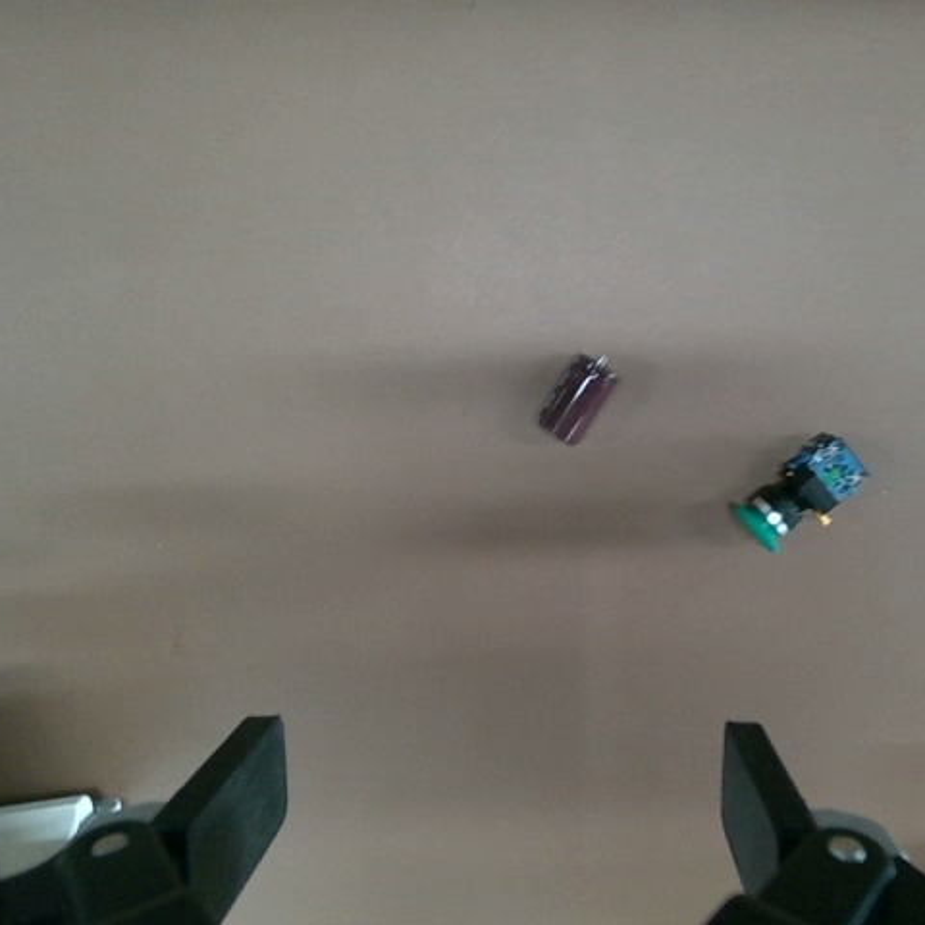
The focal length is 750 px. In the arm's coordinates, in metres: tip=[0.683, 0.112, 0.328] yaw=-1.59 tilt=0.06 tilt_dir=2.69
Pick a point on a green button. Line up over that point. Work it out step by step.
Green button: pixel (796, 496)
Going straight down, the gripper lands at: (551, 470)
Gap right in the picture: about 0.154 m
Gap up in the picture: about -0.014 m
Picture right, in the arm's axes = (cos(yaw), sin(yaw)) = (cos(-1.59), sin(-1.59)) = (-0.019, -1.000)
Picture up, in the arm's axes = (-sin(yaw), cos(yaw)) = (1.000, -0.019)
Move = gap right * picture right + gap up * picture up = 0.154 * (-0.019, -1.000) + (-0.014) * (1.000, -0.019) = (-0.017, -0.154) m
Target = tip + move = (0.683, 0.112) + (-0.017, -0.154) = (0.666, -0.042) m
Distance to move = sqrt((-0.017)^2 + (-0.154)^2) = 0.155 m
Lined up already (within 0.02 m)? 0.155 >= 0.02, so no
